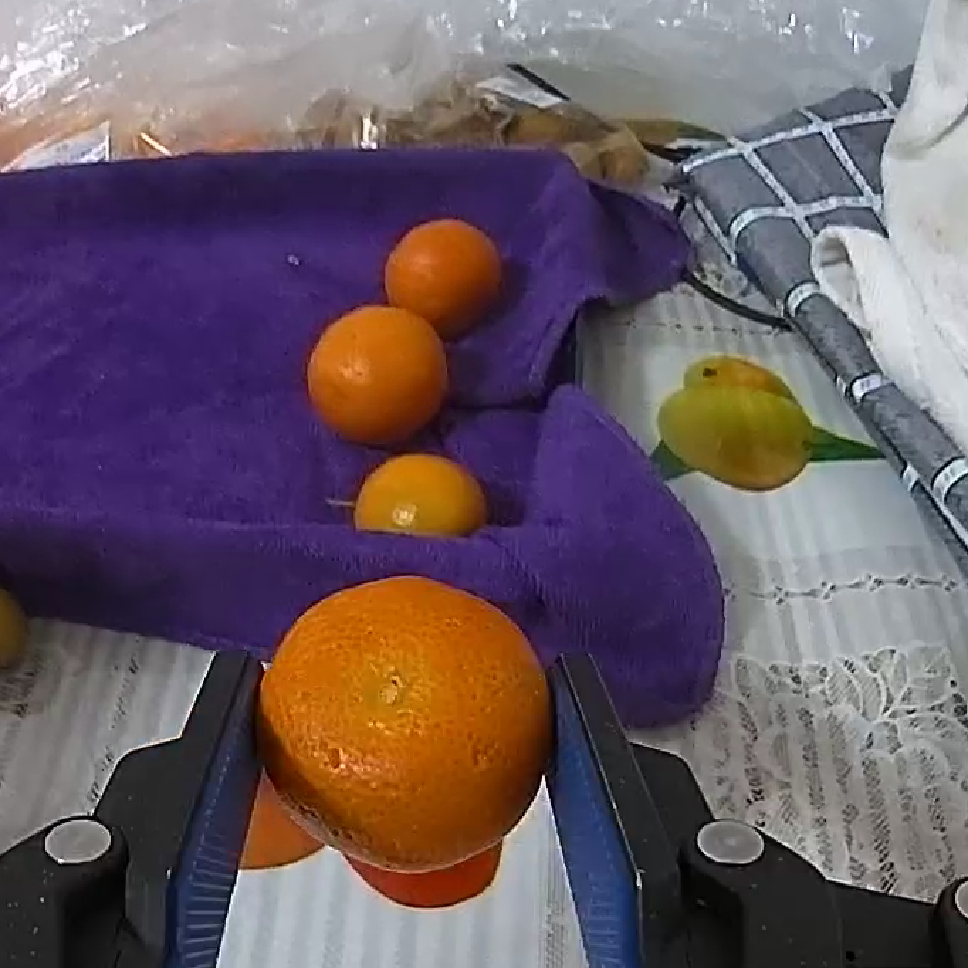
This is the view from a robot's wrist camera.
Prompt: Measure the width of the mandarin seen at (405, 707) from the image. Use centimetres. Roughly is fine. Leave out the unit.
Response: 4

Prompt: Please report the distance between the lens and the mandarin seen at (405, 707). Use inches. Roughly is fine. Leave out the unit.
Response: 4

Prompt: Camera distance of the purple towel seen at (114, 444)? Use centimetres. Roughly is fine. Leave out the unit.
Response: 28

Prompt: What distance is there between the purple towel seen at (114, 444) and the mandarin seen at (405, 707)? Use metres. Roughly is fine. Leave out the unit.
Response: 0.21

